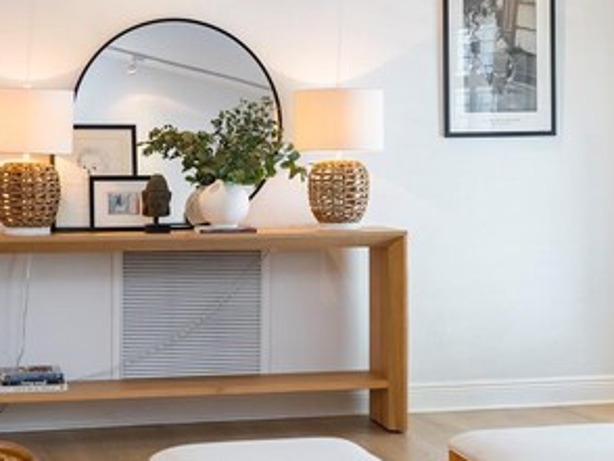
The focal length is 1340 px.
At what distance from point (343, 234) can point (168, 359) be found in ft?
3.05

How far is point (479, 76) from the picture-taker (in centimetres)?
595

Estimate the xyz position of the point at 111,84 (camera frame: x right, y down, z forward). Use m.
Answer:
(-0.80, -0.60, 5.49)

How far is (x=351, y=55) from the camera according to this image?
228 inches

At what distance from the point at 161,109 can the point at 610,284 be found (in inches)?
86.7

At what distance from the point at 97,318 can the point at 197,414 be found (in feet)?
1.98

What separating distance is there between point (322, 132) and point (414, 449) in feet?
4.27

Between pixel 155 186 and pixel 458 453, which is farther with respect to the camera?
pixel 155 186

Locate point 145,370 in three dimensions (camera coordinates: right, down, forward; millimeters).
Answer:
(-676, 583, 5632)

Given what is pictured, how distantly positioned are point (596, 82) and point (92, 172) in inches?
91.1

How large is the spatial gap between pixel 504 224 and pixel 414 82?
0.76 meters

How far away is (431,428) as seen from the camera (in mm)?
5617

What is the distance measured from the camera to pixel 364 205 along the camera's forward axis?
18.3 feet

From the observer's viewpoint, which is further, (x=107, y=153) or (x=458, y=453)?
(x=107, y=153)

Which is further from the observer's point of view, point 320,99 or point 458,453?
point 320,99

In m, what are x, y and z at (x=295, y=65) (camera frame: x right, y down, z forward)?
(-0.05, -0.71, 5.73)

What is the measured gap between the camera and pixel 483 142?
5.98 meters

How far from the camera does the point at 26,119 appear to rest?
16.6ft

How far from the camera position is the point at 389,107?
5848mm

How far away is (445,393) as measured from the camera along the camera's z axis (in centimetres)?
597

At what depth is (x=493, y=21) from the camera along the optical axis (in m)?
5.94
